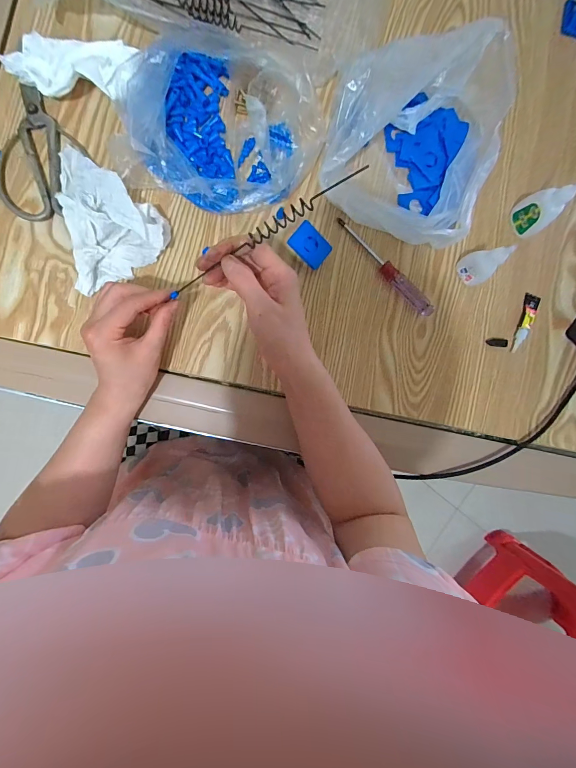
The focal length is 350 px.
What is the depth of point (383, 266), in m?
0.387
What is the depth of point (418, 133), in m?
0.326
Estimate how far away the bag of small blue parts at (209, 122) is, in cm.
35.7
